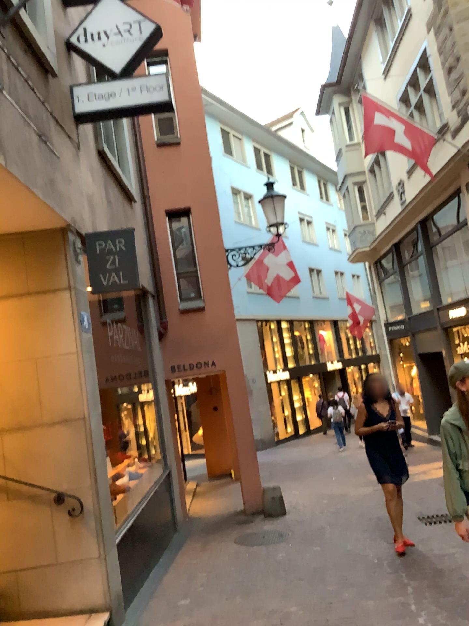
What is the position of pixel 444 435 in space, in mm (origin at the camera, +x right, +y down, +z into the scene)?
(1229, 750, 3047)

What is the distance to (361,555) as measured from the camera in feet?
15.6

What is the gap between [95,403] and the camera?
161 inches

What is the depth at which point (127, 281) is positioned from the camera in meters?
4.21

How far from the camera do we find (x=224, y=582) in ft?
15.2

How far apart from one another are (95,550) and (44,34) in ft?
12.6

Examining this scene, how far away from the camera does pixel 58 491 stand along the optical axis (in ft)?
12.7

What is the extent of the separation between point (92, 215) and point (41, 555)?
105 inches

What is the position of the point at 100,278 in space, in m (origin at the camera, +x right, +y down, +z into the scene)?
(-1.08, -0.22, 4.23)

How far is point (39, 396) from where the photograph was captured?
3965 mm

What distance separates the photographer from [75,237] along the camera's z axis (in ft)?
13.7

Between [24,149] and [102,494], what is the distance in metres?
2.47

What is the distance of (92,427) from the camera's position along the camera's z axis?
3.95 metres

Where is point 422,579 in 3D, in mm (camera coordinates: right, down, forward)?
(1474, 2127, 4078)

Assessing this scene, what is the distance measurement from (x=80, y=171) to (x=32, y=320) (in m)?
1.34

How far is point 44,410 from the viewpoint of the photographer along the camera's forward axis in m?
3.95
